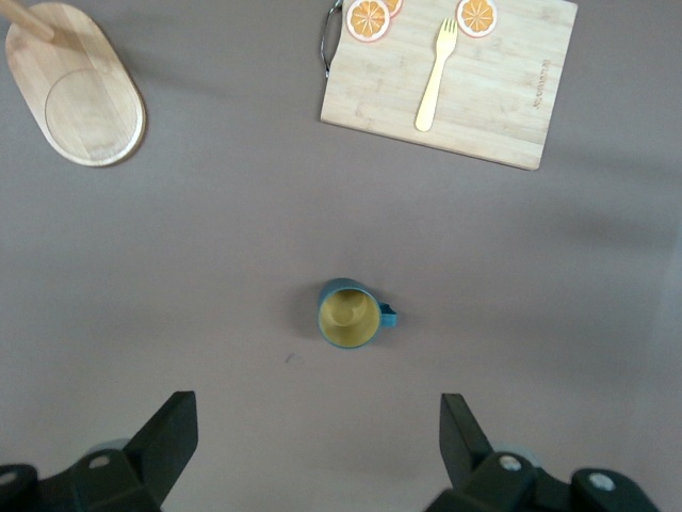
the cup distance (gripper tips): 0.416 meters
